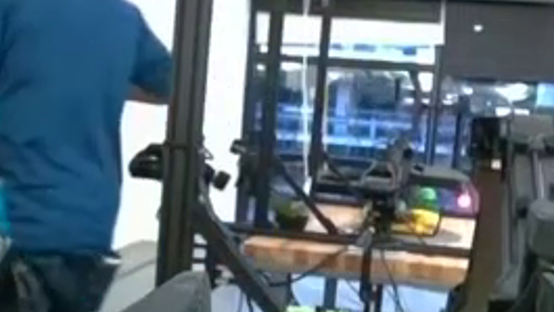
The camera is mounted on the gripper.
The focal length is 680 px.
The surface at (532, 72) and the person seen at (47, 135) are 3.69 meters apart.
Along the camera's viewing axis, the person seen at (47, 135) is 1.43 meters out.
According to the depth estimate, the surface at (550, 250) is 0.29 meters from the camera.
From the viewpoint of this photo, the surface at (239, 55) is 3.88 meters away.
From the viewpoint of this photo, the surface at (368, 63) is 4.58 meters away.
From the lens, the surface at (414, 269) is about 1.71 meters away.
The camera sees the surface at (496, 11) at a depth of 4.45 meters.
